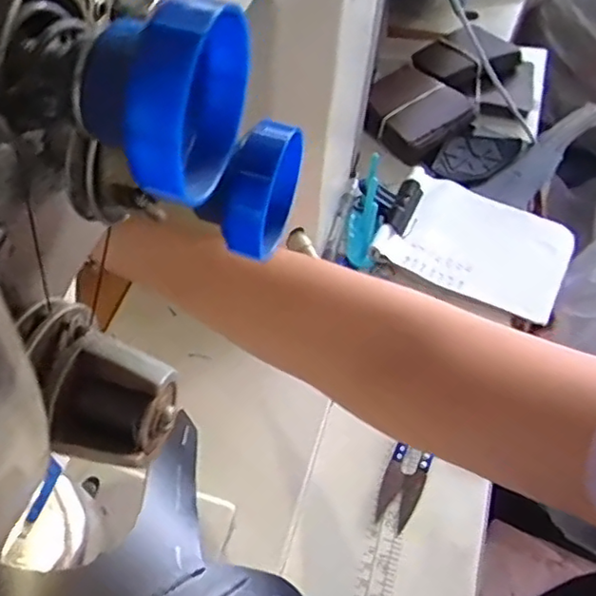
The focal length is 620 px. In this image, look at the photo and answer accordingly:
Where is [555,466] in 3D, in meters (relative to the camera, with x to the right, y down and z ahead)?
(0.108, 0.070, 0.259)

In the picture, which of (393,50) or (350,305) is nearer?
(350,305)

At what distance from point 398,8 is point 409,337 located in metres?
0.622

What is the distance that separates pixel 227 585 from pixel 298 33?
259 millimetres

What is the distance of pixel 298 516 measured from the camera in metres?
0.403

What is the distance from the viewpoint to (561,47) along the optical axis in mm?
840

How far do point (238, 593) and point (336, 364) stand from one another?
0.412ft

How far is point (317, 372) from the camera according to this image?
1.117 ft

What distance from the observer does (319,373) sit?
339 mm

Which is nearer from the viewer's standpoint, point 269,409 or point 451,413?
point 451,413

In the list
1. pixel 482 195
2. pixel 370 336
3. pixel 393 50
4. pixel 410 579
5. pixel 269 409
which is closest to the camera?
pixel 370 336

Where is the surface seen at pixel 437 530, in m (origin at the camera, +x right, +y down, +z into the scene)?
(0.090, 0.150, 0.399)

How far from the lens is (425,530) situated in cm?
40.2

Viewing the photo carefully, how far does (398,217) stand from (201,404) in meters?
0.234

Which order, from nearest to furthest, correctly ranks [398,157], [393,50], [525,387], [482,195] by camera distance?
[525,387] < [482,195] < [398,157] < [393,50]

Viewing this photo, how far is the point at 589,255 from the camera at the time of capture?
1.976ft

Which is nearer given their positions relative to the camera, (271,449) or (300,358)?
(300,358)

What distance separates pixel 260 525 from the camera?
0.397m

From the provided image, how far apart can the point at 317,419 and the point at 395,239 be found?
0.171 meters

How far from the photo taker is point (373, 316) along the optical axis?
308 millimetres

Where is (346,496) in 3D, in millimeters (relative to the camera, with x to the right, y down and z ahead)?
(32, 131, 409)

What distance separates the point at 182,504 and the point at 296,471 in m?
0.174

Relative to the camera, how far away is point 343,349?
1.053ft
